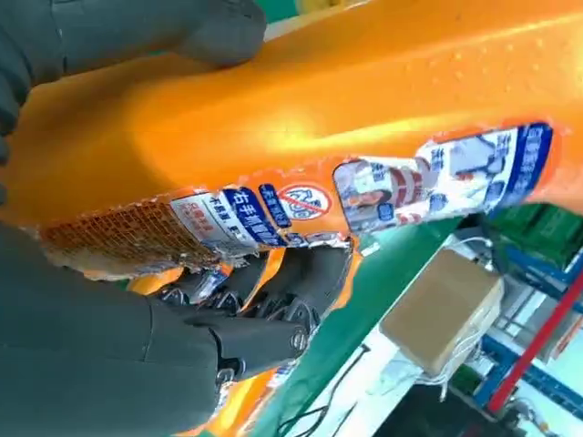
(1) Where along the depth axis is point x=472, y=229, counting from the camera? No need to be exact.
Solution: 76 cm
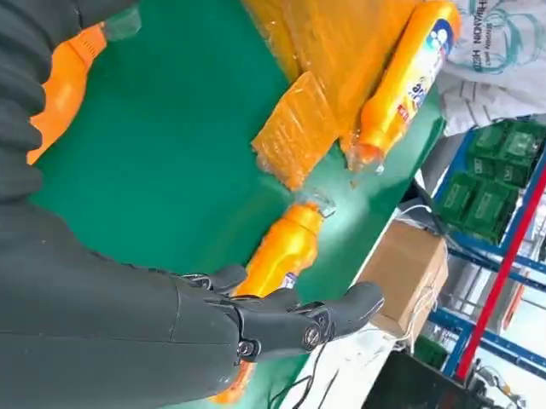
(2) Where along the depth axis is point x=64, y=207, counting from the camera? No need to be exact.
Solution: 31 cm
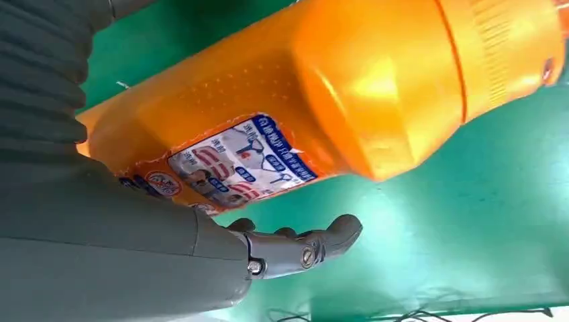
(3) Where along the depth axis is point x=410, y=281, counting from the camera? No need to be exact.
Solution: 41 cm
